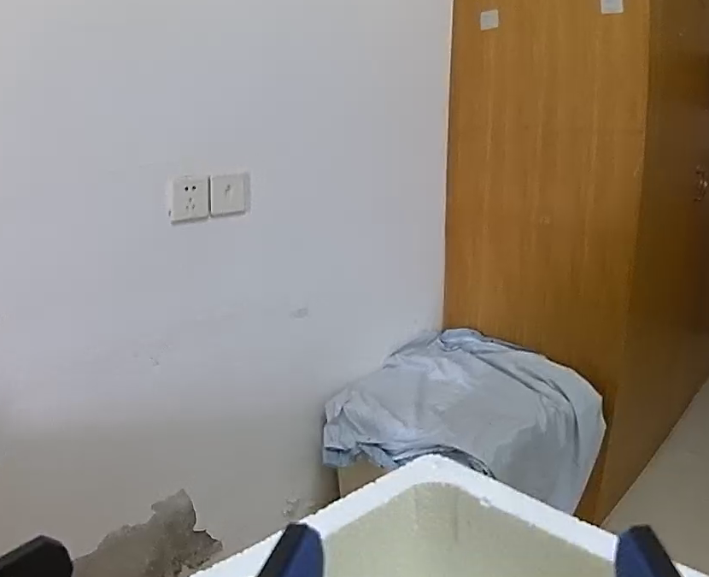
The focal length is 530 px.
camera to pixel (304, 540) distance pls
Answer: 10.2 centimeters
Estimate depth: the white foam box seen at (383, 515).
Answer: 24.2 centimeters
Determine the distance from the white foam box seen at (383, 515) to pixel (215, 373).
Answer: 92.7 centimeters
Find the distance between pixel (215, 373) and the camera.
Answer: 111.0 centimeters
Determine whether pixel (481, 231) or pixel (391, 4) is closer to the camera.
Answer: Pixel (391, 4)
Which is closer to the camera if you compare pixel (113, 369) and pixel (640, 515)?
Answer: Pixel (113, 369)
